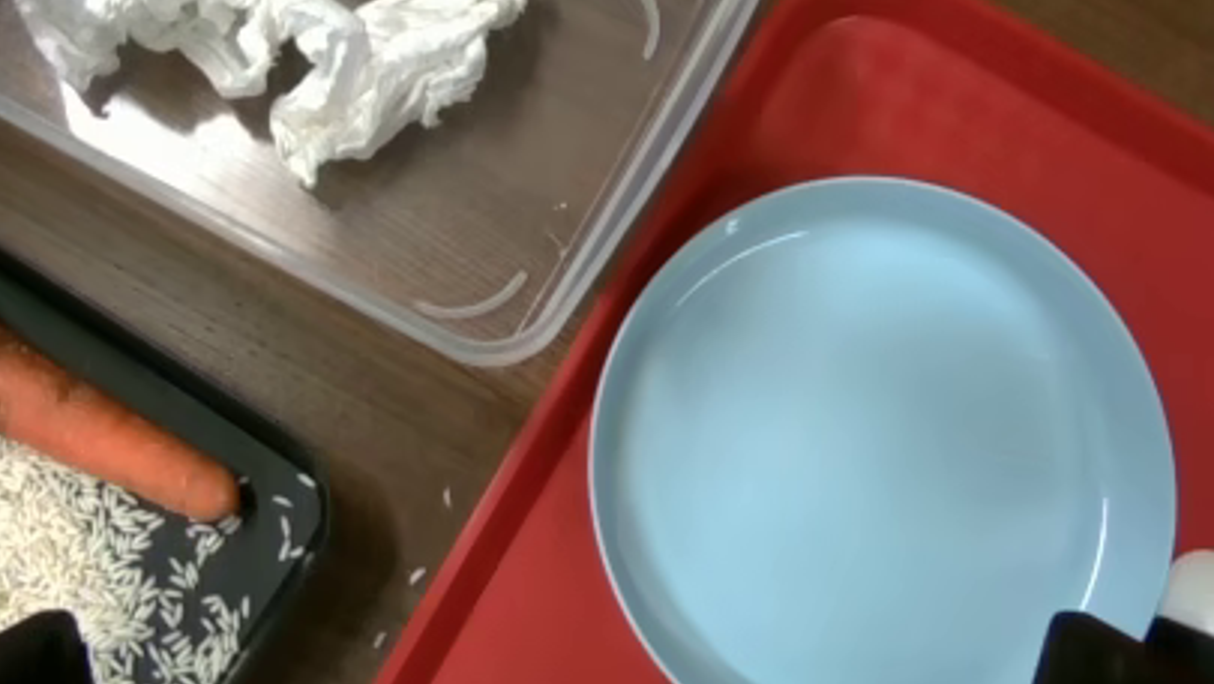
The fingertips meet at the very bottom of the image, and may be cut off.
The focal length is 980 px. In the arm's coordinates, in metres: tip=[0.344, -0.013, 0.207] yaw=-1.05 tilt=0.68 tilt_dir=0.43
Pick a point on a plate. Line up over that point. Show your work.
Plate: pixel (885, 466)
Going straight down, the gripper lands at: (514, 578)
Offset right in the picture: about 0.121 m
Offset up in the picture: about 0.036 m
Picture right, in the arm's axes = (cos(yaw), sin(yaw)) = (cos(-1.05), sin(-1.05)) = (0.498, -0.867)
Picture up, in the arm's axes = (-sin(yaw), cos(yaw)) = (0.867, 0.498)
Move = offset right * picture right + offset up * picture up = 0.121 * (0.498, -0.867) + 0.036 * (0.867, 0.498) = (0.091, -0.087) m
Goal = tip + move = (0.344, -0.013) + (0.091, -0.087) = (0.435, -0.100) m
Length of the move = sqrt(0.091^2 + (-0.087)^2) = 0.126 m
Lined up before the move (within 0.02 m)? 0.126 >= 0.02, so no
